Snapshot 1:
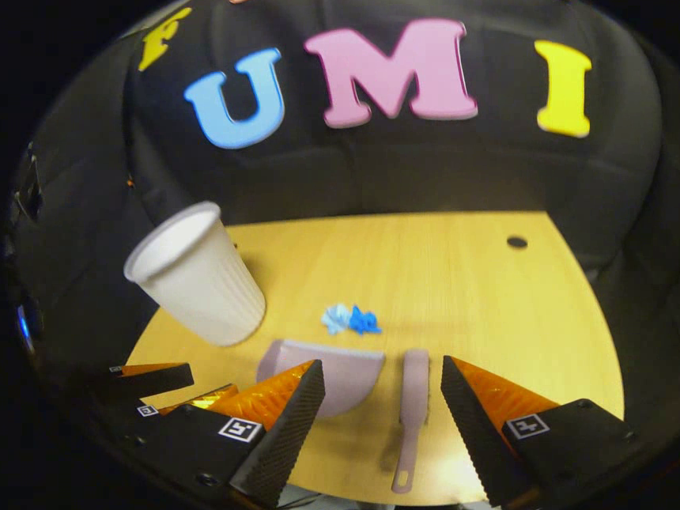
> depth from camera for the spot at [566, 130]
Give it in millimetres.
Depth: 343 mm.
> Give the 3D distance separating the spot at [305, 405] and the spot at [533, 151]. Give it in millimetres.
Estimated: 674 mm.
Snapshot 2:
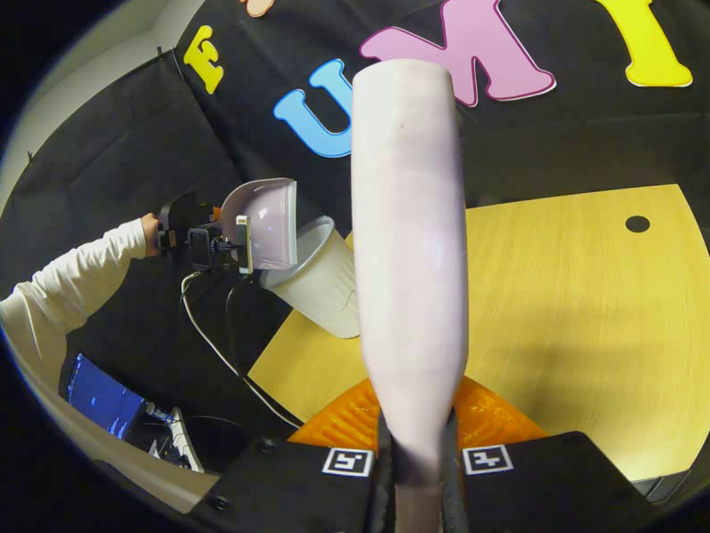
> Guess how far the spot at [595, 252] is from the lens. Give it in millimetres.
It's roughly 436 mm from the lens.
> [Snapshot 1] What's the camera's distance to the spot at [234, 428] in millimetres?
About 62 mm from the camera.
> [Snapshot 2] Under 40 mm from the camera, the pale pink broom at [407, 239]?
no
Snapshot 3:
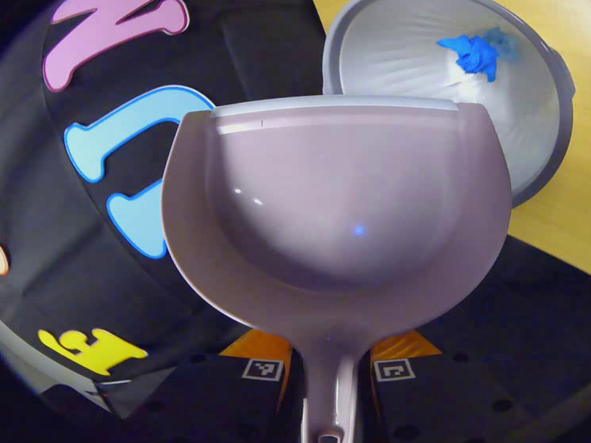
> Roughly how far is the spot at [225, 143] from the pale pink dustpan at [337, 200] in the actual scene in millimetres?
Roughly 79 mm.
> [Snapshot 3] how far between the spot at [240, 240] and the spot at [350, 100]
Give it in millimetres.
111 mm
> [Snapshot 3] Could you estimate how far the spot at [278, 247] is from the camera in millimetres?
Around 144 mm.
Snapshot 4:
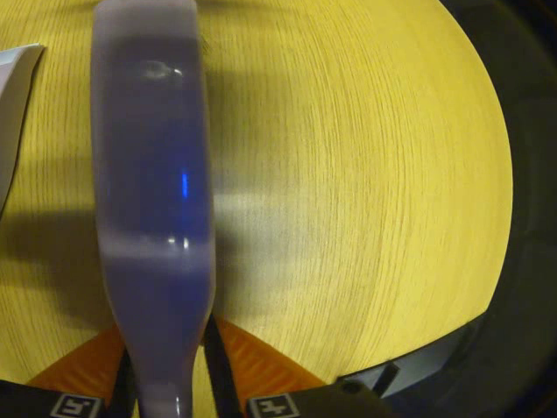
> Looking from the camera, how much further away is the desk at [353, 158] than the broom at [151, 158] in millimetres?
Roughly 78 mm farther from the camera.
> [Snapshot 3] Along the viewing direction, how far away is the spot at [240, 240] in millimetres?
I'd say 146 mm.
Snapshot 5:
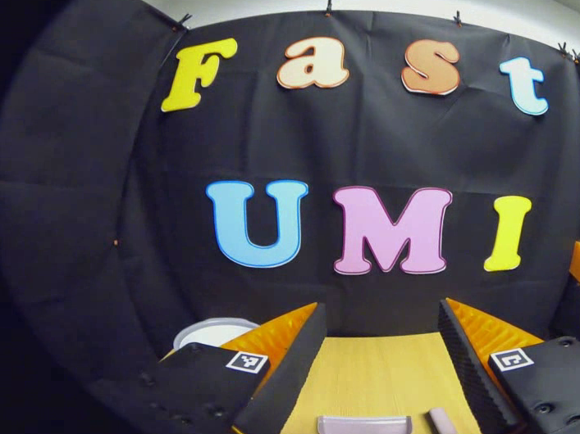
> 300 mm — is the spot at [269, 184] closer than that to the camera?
no
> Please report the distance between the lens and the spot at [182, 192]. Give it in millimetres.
726 mm from the camera.
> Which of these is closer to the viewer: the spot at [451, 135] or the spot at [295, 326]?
The spot at [295, 326] is nearer the lens.
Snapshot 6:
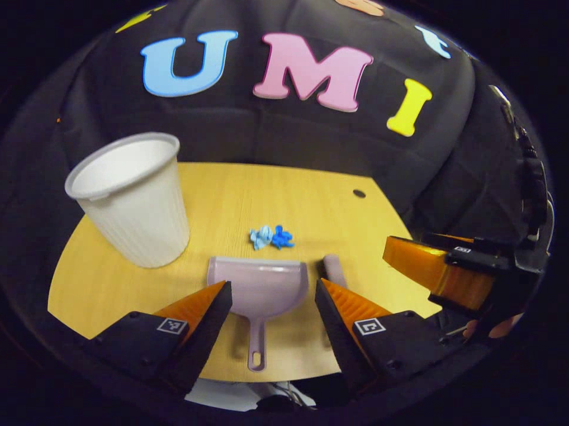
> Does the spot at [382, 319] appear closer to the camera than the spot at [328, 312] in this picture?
yes
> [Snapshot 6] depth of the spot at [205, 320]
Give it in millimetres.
Roughly 89 mm from the viewpoint.
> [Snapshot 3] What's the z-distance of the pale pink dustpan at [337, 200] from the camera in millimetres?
The camera is 139 mm from the pale pink dustpan at [337, 200].
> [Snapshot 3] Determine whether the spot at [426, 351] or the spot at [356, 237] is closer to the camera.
It's the spot at [426, 351].
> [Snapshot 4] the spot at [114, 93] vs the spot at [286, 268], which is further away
The more distant is the spot at [286, 268].
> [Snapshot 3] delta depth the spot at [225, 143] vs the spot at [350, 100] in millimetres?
Around 21 mm, I think.
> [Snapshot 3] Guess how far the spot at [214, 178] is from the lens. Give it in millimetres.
Roughly 147 mm.
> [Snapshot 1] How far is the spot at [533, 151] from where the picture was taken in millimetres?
423 mm from the camera.
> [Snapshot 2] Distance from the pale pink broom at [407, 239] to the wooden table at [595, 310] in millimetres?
Around 501 mm, point to point.
